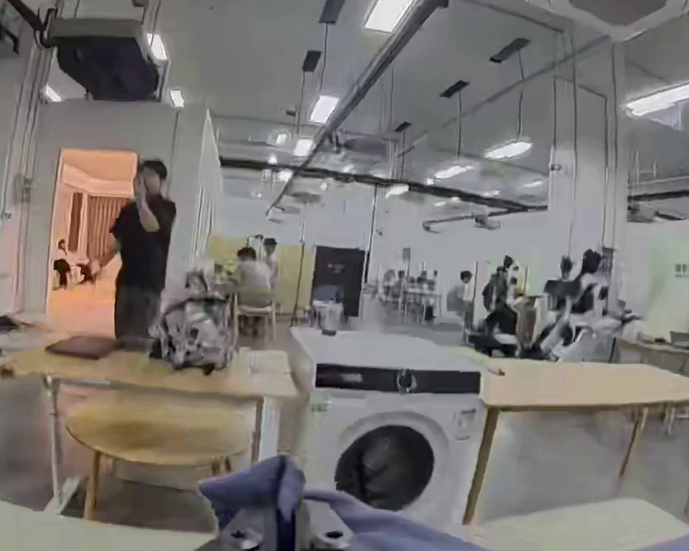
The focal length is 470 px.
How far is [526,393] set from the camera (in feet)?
5.57

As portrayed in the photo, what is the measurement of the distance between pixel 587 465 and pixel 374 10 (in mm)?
4003

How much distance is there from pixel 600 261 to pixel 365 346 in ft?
11.76

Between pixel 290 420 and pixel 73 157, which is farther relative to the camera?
pixel 73 157

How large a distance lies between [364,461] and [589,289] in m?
3.55

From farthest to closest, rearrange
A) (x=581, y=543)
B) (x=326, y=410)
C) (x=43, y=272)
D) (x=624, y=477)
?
(x=43, y=272), (x=624, y=477), (x=326, y=410), (x=581, y=543)

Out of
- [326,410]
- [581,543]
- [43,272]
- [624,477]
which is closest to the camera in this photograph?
[581,543]

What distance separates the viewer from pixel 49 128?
5.39 m

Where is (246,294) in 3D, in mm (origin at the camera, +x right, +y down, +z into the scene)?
(-1256, 242, 5958)

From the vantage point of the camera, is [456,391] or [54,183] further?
[54,183]

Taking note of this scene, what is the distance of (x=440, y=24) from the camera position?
705.3 cm

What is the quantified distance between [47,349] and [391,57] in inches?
200.46

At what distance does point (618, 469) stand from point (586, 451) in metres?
0.36

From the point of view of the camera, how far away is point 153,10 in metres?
6.72

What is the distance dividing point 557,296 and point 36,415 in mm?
5171

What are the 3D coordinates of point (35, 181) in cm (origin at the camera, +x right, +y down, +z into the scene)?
(-413.0, -134.6, 537.2)

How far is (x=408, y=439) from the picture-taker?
4.905ft

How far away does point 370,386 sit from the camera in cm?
142.1

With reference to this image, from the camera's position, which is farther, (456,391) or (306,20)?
(306,20)

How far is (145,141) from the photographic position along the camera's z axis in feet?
18.96

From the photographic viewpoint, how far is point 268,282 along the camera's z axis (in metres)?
6.01

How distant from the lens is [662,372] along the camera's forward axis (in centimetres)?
246.1

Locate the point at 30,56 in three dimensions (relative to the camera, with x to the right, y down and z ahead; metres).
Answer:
(-3.911, -2.912, 4.704)
